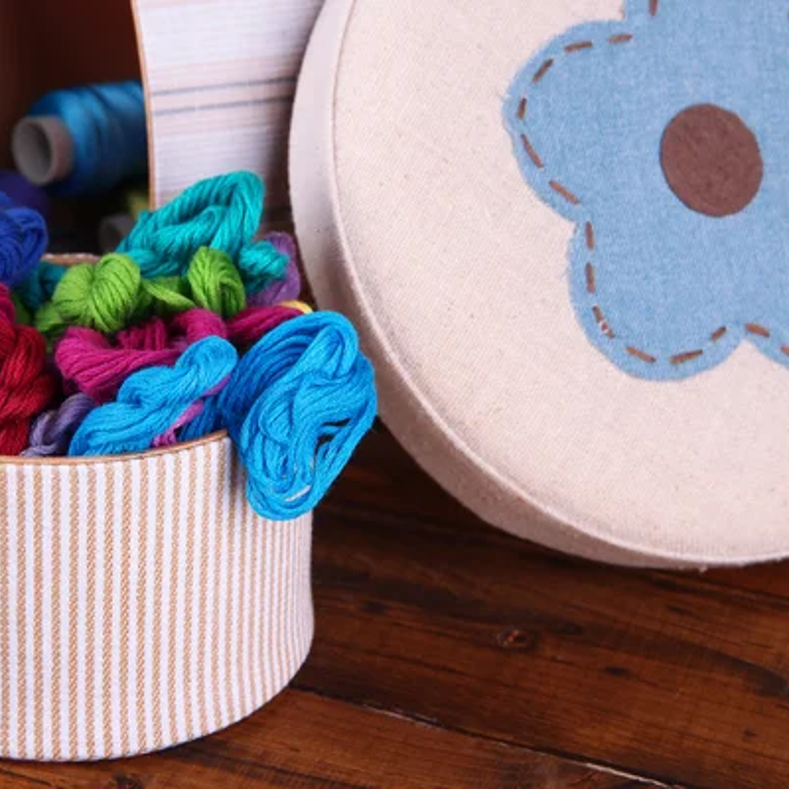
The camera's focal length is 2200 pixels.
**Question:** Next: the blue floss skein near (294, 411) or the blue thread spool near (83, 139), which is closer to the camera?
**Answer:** The blue floss skein.

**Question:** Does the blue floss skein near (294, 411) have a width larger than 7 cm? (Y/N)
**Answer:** N

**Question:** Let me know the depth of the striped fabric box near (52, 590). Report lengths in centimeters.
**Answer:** The camera is 50.5 cm from the striped fabric box near (52, 590).

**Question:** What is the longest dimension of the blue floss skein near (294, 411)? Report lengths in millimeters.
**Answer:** 49 mm, roughly.

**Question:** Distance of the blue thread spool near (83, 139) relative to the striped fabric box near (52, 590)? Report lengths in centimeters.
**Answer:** ~27.5 cm

